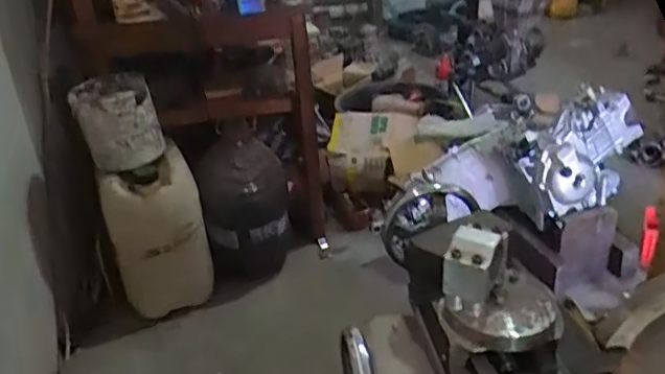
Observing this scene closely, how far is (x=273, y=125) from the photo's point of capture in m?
1.961

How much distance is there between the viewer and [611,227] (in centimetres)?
172.5

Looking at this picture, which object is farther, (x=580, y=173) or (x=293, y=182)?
(x=293, y=182)

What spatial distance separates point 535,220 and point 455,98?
1.010 metres

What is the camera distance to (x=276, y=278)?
6.247 ft

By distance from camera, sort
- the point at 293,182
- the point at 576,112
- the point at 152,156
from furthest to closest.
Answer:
the point at 293,182 → the point at 576,112 → the point at 152,156

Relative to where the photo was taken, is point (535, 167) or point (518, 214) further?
point (518, 214)

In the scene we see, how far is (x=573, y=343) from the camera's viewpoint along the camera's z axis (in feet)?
2.117

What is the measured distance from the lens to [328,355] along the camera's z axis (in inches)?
75.71

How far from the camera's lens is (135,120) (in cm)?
153.4

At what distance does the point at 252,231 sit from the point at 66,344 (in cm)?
59.2

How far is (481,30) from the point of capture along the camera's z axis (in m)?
2.626

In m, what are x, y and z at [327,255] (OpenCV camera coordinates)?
(-0.015, 0.218, 1.956)

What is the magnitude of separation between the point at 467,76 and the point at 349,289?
4.156 feet

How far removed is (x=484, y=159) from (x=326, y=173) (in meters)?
0.564

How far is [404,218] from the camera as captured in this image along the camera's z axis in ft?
2.738

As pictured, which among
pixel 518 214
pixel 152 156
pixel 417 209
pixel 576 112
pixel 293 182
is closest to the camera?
pixel 417 209

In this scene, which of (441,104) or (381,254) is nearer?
(381,254)

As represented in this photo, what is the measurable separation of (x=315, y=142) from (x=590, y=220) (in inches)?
34.78

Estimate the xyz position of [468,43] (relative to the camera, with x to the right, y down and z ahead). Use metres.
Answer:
(0.564, -0.595, 2.547)

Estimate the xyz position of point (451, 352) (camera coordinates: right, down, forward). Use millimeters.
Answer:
(115, 161, 597)

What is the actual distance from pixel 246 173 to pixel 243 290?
1.265 feet

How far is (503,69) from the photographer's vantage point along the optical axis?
2.401 m
